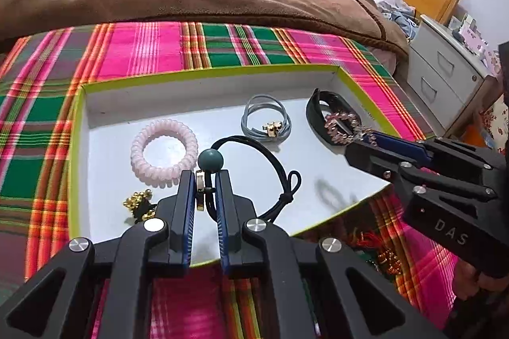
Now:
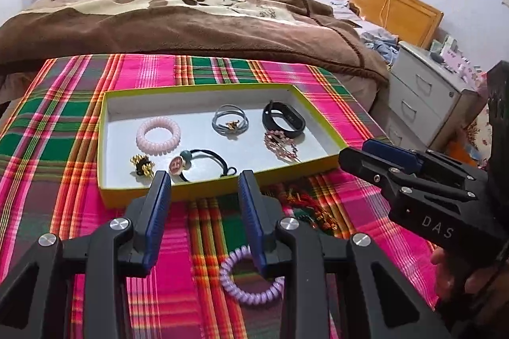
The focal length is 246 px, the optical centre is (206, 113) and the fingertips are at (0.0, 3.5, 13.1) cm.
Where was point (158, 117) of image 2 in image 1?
[163, 119]
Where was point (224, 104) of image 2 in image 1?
[255, 95]
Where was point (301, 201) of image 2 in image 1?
[364, 241]
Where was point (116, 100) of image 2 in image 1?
[100, 95]
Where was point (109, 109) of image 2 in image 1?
[91, 108]
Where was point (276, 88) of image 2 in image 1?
[318, 70]
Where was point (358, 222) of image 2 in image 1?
[416, 256]
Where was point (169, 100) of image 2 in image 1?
[176, 91]
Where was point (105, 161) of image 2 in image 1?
[86, 199]
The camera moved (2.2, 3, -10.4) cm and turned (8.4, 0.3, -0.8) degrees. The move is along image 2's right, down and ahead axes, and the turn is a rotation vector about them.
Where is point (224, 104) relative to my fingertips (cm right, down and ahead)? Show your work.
Same point in image 1: (255, 95)
Lens distortion: small
Corrected for the turn = (255, 95) rotated by (-8.4, -0.3, 0.8) degrees = (254, 132)
Parallax in x = 254 - 224 = 30 px
Pixels from centre = 254 - 206 = 48 px
Depth = (focal length * move right - pixels from centre * move ahead) / parallax = (246 * 2.2 - 48 * (-10.4)) / 30 = (541.2 - (-499.2)) / 30 = 1040.4 / 30 = 34.7 cm
Right of the camera = (x - centre x) * depth / focal length = (224 - 206) * 34.7 / 246 = 2.5 cm
Down from the camera = (y - centre y) * depth / focal length = (104 - 113) * 34.7 / 246 = -1.3 cm
From the fingertips = (right, down, depth) - fingertips = (2.5, -1.3, 34.7) - (0.0, 3.5, 13.1) = (2.5, -4.8, 21.6) cm
Between the fingers? no
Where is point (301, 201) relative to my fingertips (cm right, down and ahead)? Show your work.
Same point in image 1: (364, 241)
Lens distortion: too large to triangulate
Estimated depth: about 23.1 cm
Right of the camera: about 10.0 cm
Down from the camera: about 9.2 cm
From the fingertips = (right, down, depth) - fingertips = (10.0, 9.2, 23.1) - (0.0, 3.5, 13.1) = (10.0, 5.7, 10.0) cm
Between the fingers? no
